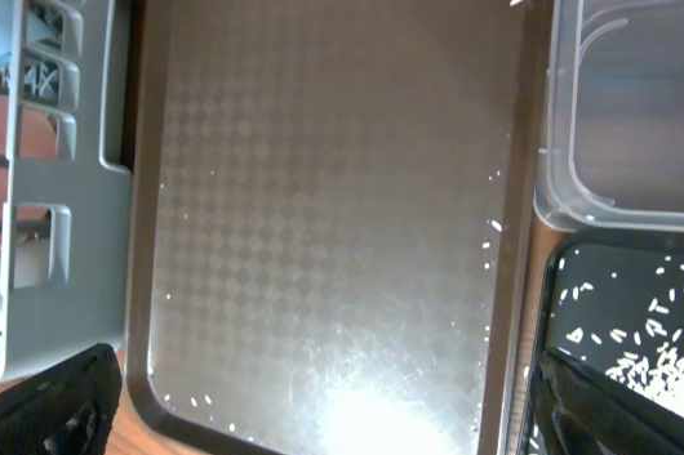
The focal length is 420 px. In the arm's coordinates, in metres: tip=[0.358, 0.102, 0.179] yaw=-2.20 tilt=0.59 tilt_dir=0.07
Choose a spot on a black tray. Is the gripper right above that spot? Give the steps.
Black tray: pixel (563, 276)
Spot straight below the gripper: (437, 289)
Gap right in the picture ≈ 0.070 m
Gap up in the picture ≈ 0.011 m
Picture right, in the arm's axes = (cos(yaw), sin(yaw)) = (cos(-2.20), sin(-2.20)) = (-0.589, -0.808)
Picture up, in the arm's axes = (-sin(yaw), cos(yaw)) = (0.808, -0.589)
Move = gap right × picture right + gap up × picture up = 0.070 × (-0.589, -0.808) + 0.011 × (0.808, -0.589) = (-0.032, -0.063) m
New position = tip + move = (0.358, 0.102) + (-0.032, -0.063) = (0.326, 0.039) m
Distance to move = √((-0.032)² + (-0.063)²) = 0.071 m
Lined up (within 0.02 m)? 0.071 ≥ 0.02, so no
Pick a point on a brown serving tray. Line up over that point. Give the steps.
Brown serving tray: pixel (324, 193)
Spot straight below the gripper: (437, 289)
Gap right in the picture ≈ -0.078 m
Gap up in the picture ≈ 0.063 m
Picture right, in the arm's axes = (cos(yaw), sin(yaw)) = (cos(-2.20), sin(-2.20)) = (-0.589, -0.808)
Picture up, in the arm's axes = (-sin(yaw), cos(yaw)) = (0.808, -0.589)
Move = gap right × picture right + gap up × picture up = -0.078 × (-0.589, -0.808) + 0.063 × (0.808, -0.589) = (0.097, 0.026) m
New position = tip + move = (0.358, 0.102) + (0.097, 0.026) = (0.455, 0.128) m
Distance to move = √(0.097² + 0.026²) = 0.100 m
Lined up already (within 0.02 m)? 0.100 ≥ 0.02, so no
